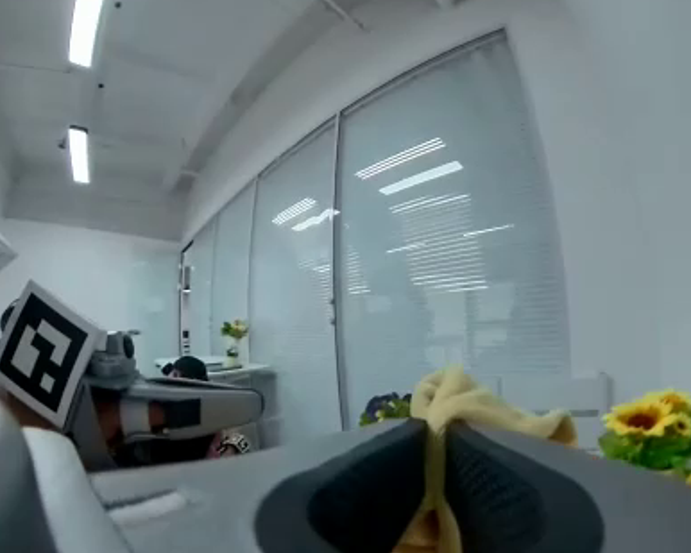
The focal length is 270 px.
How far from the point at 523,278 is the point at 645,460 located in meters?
0.703

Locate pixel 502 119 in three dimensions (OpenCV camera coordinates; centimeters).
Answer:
(57.8, -65.2, 86.5)

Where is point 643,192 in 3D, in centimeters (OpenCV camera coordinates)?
(84.2, -27.5, 45.6)

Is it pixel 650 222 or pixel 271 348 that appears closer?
pixel 650 222

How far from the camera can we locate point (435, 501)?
91mm

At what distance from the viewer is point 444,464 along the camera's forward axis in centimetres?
9.0

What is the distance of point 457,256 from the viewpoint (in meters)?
0.953

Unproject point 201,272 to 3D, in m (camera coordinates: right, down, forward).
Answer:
(-1.794, -0.052, 3.402)

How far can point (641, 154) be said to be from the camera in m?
0.455

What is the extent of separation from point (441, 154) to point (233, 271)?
2.127 metres

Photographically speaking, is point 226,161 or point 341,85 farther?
point 226,161

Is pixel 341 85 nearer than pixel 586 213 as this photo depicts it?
No

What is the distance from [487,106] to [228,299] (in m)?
2.558

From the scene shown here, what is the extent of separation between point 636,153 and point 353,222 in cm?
125.7

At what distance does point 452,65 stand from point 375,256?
104.8cm

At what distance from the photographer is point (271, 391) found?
1916mm

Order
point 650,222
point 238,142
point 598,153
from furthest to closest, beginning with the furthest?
point 238,142, point 598,153, point 650,222

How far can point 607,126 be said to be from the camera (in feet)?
1.782

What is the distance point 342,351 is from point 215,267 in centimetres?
219.2

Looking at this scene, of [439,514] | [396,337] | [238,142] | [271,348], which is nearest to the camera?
[439,514]

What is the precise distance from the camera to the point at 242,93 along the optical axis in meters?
2.851

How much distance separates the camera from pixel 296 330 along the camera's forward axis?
171.0 centimetres

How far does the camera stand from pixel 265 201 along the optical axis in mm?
2237
